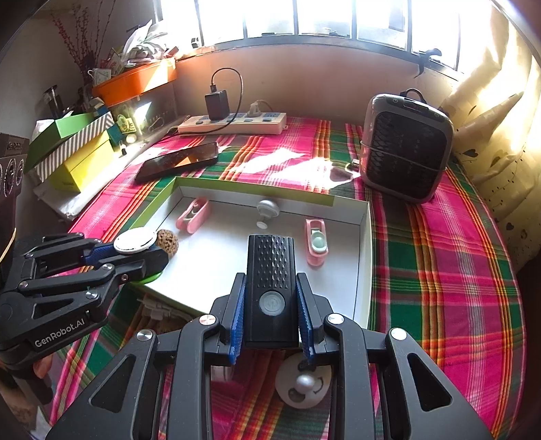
[request] How far does the camera sit from the grey heater at column 407, row 147? Tell me briefly.
[reply] That's 19.8 centimeters.
[request] How far is the black charger at column 217, row 105 from where the picture was taken? Tell me briefly.
[reply] Depth: 40.4 centimeters.
[request] Please report the distance between the lens and the round button at column 272, row 303. Tell me briefly.
[reply] Roughly 9.9 centimeters from the viewpoint.
